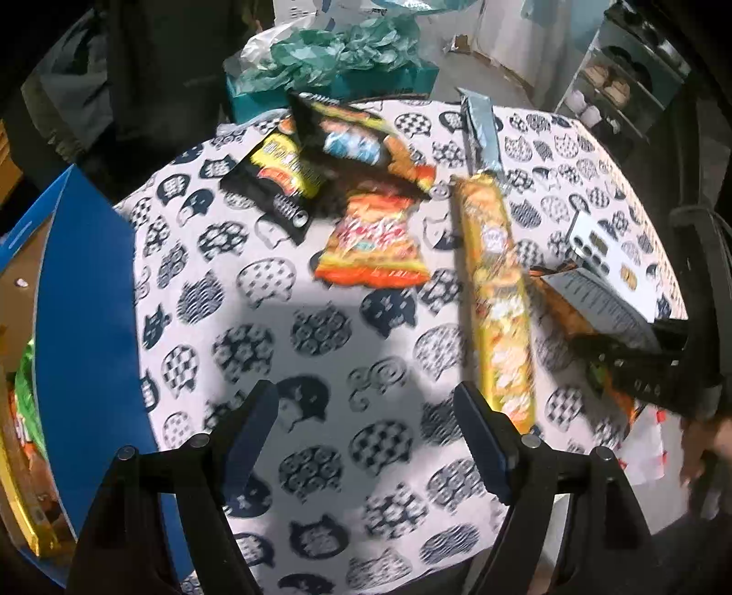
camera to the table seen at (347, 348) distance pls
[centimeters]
18.6 centimetres from the camera.
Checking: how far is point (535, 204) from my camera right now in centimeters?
Roughly 24.9 centimetres.
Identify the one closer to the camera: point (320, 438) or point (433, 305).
Point (320, 438) is nearer.
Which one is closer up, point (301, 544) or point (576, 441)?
The nearer one is point (301, 544).
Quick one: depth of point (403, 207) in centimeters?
Its depth is about 17.6 centimetres.
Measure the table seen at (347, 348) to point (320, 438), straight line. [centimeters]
Approximately 6.2 centimetres.
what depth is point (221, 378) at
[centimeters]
The camera is 15.9 centimetres from point (221, 378).
